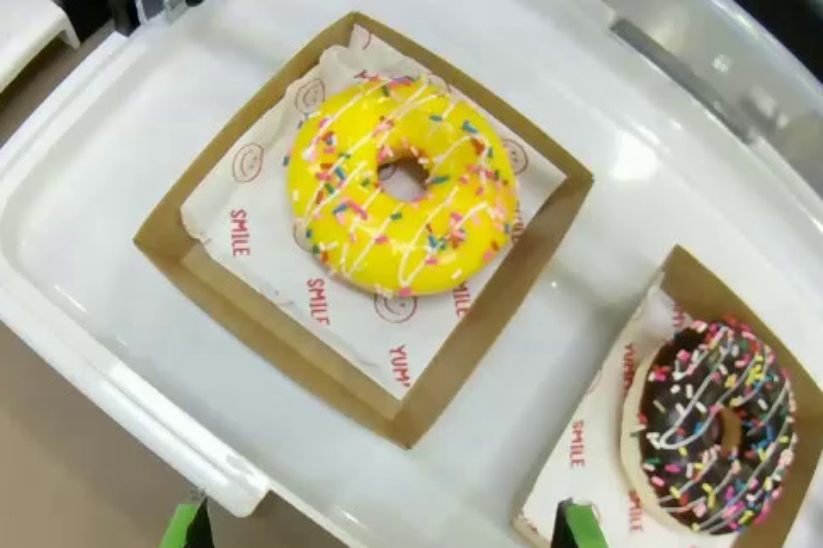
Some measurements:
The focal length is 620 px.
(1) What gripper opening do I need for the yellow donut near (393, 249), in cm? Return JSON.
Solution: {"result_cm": 9.1}
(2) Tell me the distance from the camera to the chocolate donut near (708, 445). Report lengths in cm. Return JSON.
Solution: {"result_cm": 22.1}
